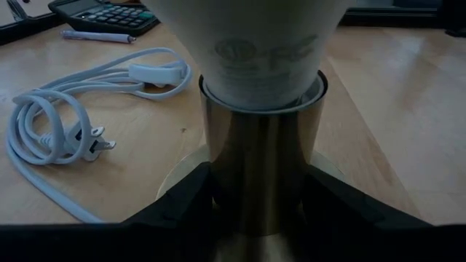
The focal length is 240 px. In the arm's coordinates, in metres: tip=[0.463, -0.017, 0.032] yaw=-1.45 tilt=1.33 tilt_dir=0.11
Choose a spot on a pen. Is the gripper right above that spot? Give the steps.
Pen: at (98, 35)
Spot straight below the gripper: (252, 216)
Offset right in the picture ≈ -0.221 m
Offset up in the picture ≈ 0.303 m
Picture right, in the arm's axes = (cos(yaw), sin(yaw)) = (cos(-1.45), sin(-1.45)) = (0.121, -0.993)
Picture up, in the arm's axes = (-sin(yaw), cos(yaw)) = (0.993, 0.121)
Move = offset right * picture right + offset up * picture up = -0.221 * (0.121, -0.993) + 0.303 * (0.993, 0.121) = (0.274, 0.256) m
New position = tip + move = (0.463, -0.017) + (0.274, 0.256) = (0.737, 0.239) m
Length of the move = sqrt(0.274^2 + 0.256^2) = 0.375 m
Lined up (within 0.02 m)? 0.375 >= 0.02, so no
